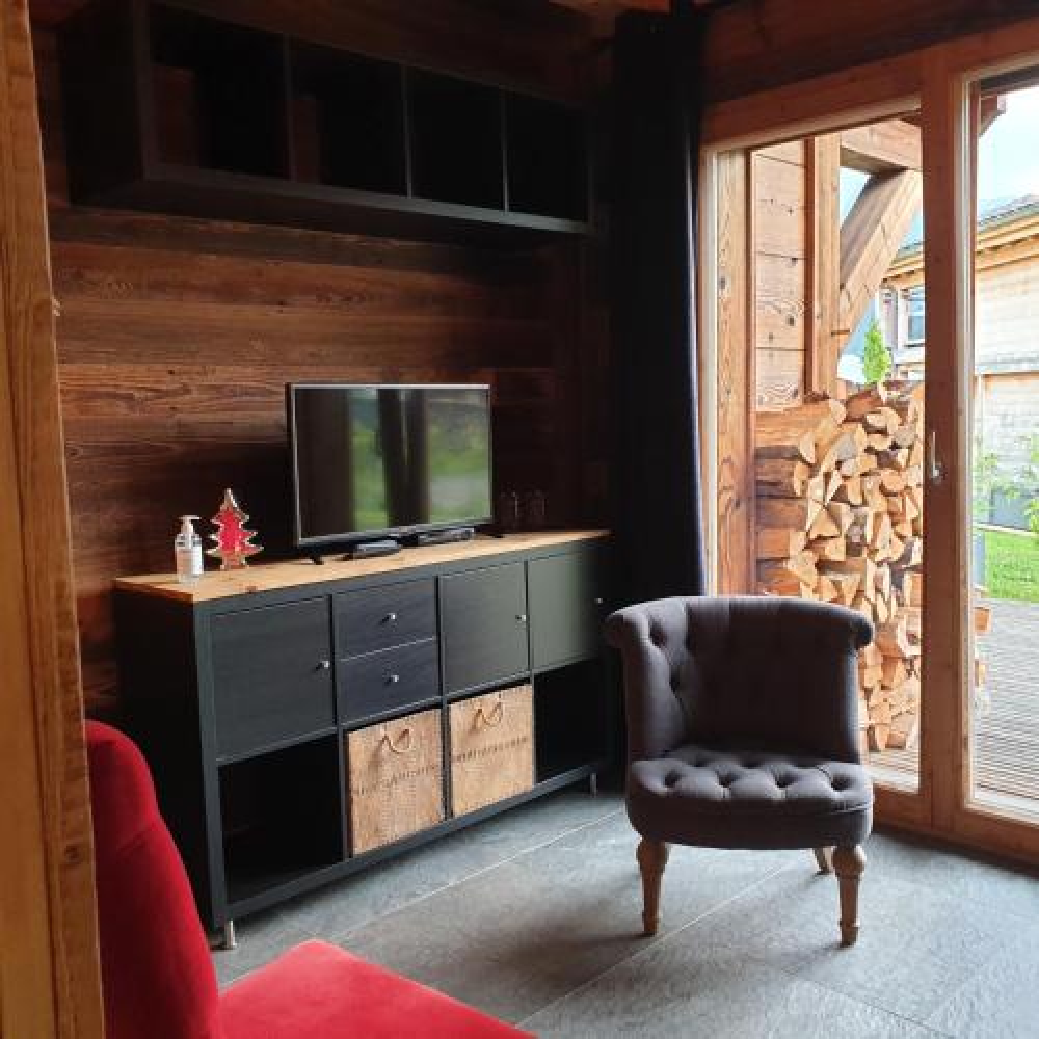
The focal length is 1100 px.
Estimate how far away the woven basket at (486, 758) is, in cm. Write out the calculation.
Edges: (529, 682), (452, 816)
Actual span ≈ 45.8 cm
Span in the image = sqrt((529 - 452)^2 + (816 - 682)^2) = 155 px
Distance = focal length * actual span / span in the image = 1100 * 45.8 / 155 = 325.0 cm
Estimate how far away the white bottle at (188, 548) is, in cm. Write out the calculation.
Edges: (185, 515), (190, 581)
Actual span ≈ 16.8 cm
Span in the image = sqrt((190 - 185)^2 + (581 - 515)^2) = 66 px
Distance = focal length * actual span / span in the image = 1100 * 16.8 / 66 = 280.0 cm
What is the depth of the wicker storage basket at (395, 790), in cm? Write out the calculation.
Edges: (439, 710), (351, 854)
Actual span ≈ 46.3 cm
Span in the image = sqrt((439 - 351)^2 + (854 - 710)^2) = 169 px
Distance = focal length * actual span / span in the image = 1100 * 46.3 / 169 = 301.4 cm
